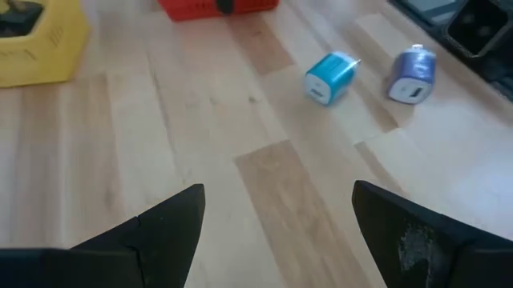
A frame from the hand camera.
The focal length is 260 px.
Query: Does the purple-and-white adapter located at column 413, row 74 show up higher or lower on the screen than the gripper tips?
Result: higher
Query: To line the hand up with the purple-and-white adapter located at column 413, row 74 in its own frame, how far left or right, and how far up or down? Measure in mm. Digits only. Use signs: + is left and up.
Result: [-110, 40]
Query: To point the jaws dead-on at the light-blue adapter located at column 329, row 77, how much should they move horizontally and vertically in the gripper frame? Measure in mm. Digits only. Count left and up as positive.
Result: [-45, 37]
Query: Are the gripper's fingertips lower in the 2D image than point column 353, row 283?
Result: no
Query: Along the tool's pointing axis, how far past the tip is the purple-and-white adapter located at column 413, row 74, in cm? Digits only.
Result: 11.1
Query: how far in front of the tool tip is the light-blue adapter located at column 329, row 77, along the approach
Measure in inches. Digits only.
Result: 4.4
